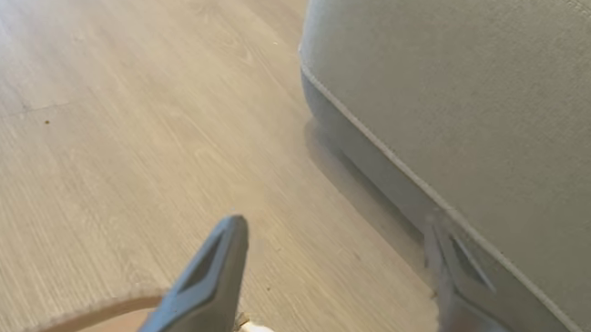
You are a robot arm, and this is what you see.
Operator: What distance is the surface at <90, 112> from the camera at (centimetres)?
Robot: 60.7 centimetres.
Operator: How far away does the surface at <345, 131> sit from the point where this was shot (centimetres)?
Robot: 56.1 centimetres.
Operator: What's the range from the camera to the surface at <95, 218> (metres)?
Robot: 0.499 metres.
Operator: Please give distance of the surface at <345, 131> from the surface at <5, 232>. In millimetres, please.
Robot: 377 millimetres.
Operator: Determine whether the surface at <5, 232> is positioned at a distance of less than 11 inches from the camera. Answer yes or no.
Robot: No.
